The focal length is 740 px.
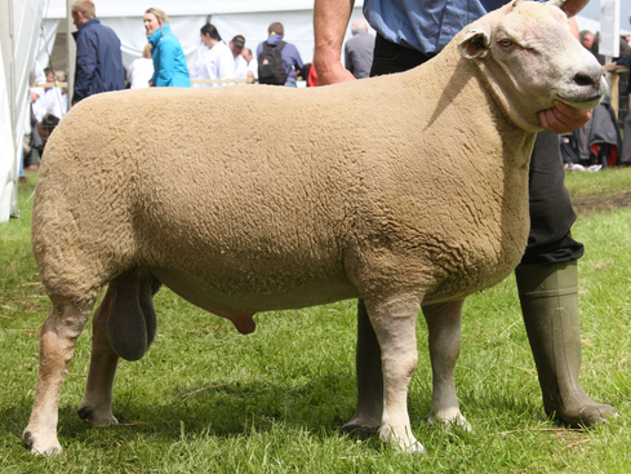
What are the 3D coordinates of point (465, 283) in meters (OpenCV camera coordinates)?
(0.45, 0.14, 2.24)

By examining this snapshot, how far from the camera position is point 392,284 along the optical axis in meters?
2.17

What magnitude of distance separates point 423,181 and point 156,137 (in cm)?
85

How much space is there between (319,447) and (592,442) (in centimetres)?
86

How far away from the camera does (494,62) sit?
2.19 meters

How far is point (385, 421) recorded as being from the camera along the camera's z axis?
224 centimetres

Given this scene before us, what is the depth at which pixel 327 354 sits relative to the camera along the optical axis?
3559mm

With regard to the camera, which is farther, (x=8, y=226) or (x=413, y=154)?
(x=8, y=226)

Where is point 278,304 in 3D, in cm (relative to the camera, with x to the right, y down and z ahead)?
(-12, 22, 242)

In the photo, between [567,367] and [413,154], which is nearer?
[413,154]

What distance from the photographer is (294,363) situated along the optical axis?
3510 millimetres

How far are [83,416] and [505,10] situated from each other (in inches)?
81.4

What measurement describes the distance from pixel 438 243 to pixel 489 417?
2.53 feet

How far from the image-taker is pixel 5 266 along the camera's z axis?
223 inches

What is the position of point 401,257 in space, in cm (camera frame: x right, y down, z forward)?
(25, 6, 216)

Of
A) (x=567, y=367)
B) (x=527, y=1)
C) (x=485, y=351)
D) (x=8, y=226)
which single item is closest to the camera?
(x=527, y=1)

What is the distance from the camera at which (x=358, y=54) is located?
768 cm

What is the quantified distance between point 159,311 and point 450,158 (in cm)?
284

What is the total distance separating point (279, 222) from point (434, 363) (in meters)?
0.74

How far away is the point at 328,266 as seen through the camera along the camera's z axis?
2274 millimetres

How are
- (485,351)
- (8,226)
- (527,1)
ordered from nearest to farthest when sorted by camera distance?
(527,1) < (485,351) < (8,226)

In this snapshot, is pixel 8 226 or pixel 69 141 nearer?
pixel 69 141

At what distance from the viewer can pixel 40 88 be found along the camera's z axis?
15.1m
